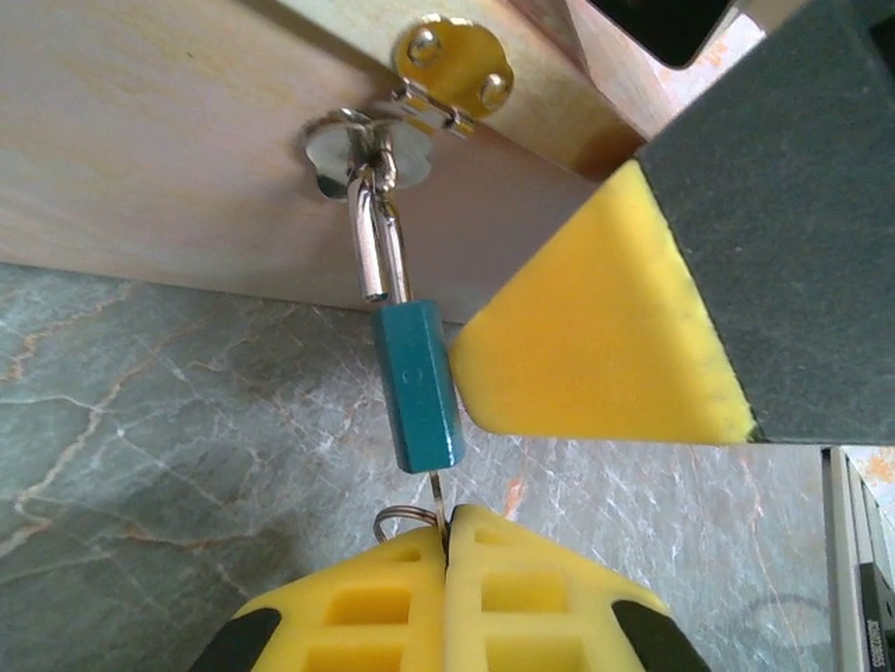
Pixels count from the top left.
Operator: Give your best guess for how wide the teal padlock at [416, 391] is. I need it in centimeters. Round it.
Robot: About 1 cm
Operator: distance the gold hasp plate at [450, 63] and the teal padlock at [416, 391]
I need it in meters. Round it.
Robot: About 0.04 m
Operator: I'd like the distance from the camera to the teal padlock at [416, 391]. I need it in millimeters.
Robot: About 81 mm
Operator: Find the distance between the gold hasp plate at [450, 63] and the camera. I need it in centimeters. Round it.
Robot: About 7 cm
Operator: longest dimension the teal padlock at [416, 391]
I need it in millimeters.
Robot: About 25 mm
